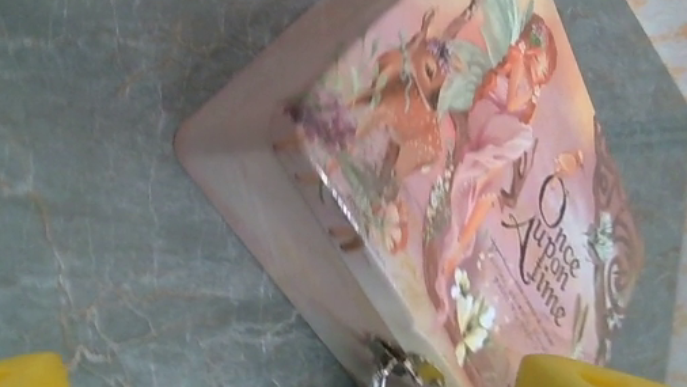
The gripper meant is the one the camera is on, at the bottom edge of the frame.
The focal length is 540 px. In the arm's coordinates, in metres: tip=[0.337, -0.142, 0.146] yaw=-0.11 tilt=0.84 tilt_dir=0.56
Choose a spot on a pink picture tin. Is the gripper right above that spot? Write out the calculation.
Pink picture tin: at (467, 167)
Where the gripper would land: (55, 288)
Gap right in the image ≈ 0.133 m
Gap up in the image ≈ 0.044 m
Image right, in the arm's axes = (cos(yaw), sin(yaw)) = (cos(-0.11), sin(-0.11)) = (0.994, -0.110)
Image up, in the arm's axes = (-sin(yaw), cos(yaw)) = (0.110, 0.994)
Move = gap right · image right + gap up · image up = 0.133 · (0.994, -0.110) + 0.044 · (0.110, 0.994) = (0.137, 0.029) m
Target = tip + move = (0.337, -0.142) + (0.137, 0.029) = (0.474, -0.113) m
Length of the move = √(0.137² + 0.029²) = 0.140 m
Lined up (within 0.02 m)? 0.140 ≥ 0.02, so no
